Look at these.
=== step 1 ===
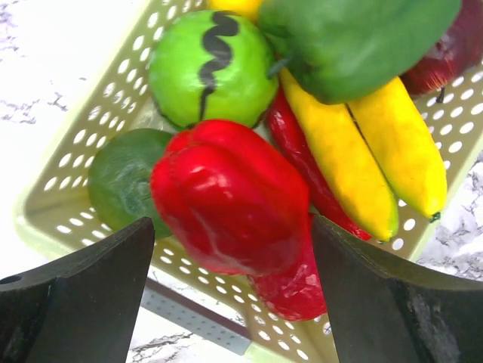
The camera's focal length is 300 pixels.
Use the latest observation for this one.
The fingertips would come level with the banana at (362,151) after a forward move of 48 mm.
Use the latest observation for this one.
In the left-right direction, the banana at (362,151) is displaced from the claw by 79 mm right.
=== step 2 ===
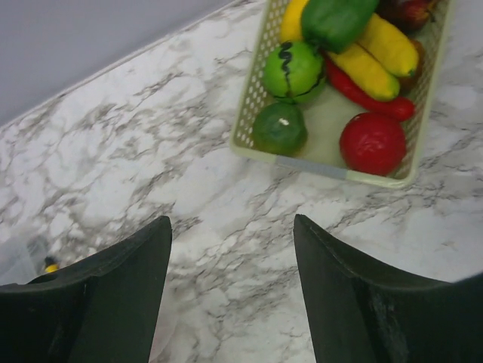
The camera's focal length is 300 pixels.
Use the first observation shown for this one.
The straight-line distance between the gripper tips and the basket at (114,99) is 98 mm.
